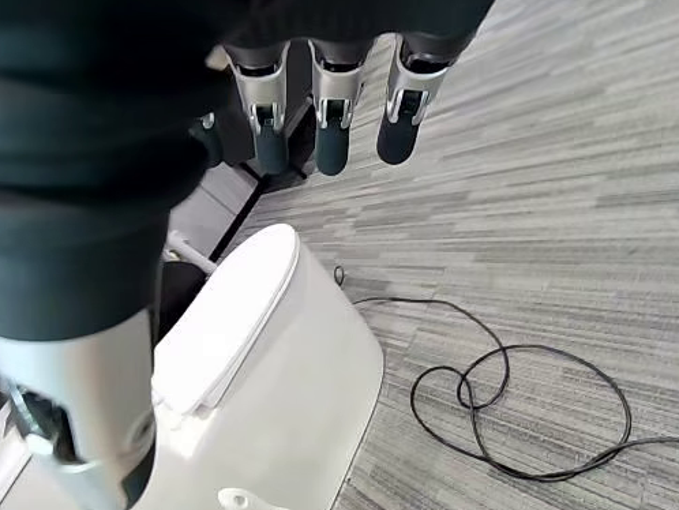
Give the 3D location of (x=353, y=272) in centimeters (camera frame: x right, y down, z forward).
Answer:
(4.2, 5.2, 131.4)

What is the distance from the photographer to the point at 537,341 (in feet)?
2.650

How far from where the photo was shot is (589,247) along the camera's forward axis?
0.857 m

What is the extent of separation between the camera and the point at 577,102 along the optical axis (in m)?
1.106

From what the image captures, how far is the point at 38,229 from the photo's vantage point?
4.5cm

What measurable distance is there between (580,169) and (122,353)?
1.080 meters

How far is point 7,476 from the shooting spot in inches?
18.46

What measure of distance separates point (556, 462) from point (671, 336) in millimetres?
249

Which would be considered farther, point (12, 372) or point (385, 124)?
point (385, 124)

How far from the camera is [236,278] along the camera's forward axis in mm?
822

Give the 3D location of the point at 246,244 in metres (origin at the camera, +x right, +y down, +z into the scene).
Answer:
(-0.198, -0.022, 0.893)

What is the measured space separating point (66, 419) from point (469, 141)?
53.75 inches

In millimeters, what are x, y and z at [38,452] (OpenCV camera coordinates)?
(-47, 31, 62)

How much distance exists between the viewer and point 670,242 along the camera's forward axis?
76.9 centimetres

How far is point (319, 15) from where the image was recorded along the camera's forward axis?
8.1 cm

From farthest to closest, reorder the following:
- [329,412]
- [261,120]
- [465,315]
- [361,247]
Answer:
1. [361,247]
2. [465,315]
3. [329,412]
4. [261,120]

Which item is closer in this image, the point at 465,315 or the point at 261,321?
the point at 261,321

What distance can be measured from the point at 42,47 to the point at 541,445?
0.806 meters

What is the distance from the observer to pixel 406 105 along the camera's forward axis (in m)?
0.159

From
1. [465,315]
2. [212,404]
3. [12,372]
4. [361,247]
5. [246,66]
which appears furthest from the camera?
[361,247]

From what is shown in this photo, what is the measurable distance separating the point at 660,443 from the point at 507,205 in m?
0.575

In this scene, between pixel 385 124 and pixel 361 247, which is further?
pixel 361 247

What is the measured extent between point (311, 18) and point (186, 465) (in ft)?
2.163
